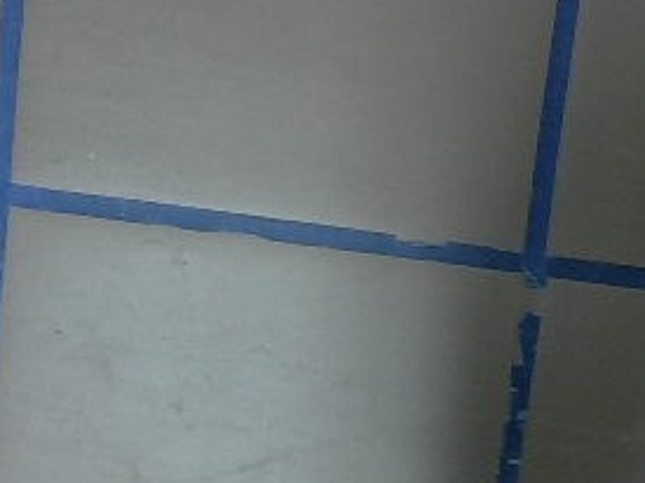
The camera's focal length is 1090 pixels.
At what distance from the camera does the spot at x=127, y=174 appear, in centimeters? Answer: About 49.2 centimeters from the camera.
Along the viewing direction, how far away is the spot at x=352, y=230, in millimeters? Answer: Looks like 488 millimeters.
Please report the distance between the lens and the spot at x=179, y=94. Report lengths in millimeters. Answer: It's about 486 millimeters away.
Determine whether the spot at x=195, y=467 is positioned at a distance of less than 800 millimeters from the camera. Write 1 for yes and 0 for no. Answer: 1
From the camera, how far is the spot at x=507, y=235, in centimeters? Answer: That's 48.4 centimeters.
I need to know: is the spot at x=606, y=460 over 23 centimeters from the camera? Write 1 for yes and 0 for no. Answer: 1
